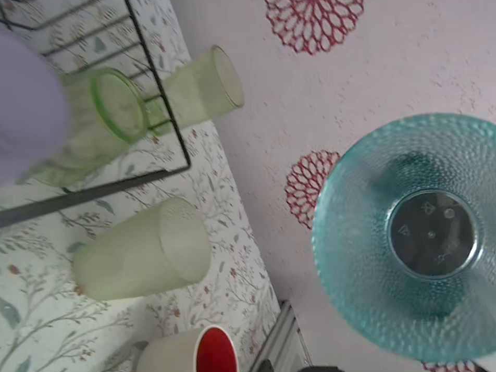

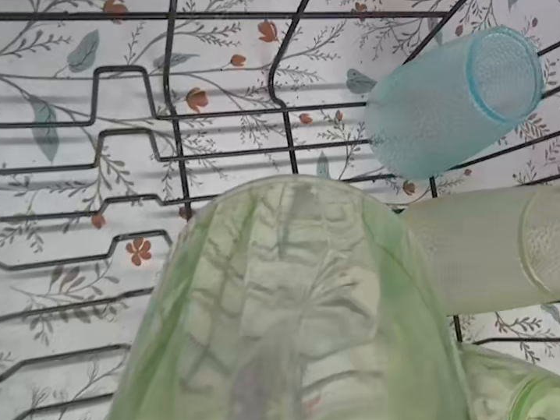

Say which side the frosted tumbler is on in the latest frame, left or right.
Right.
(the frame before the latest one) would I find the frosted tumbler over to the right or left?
Left.
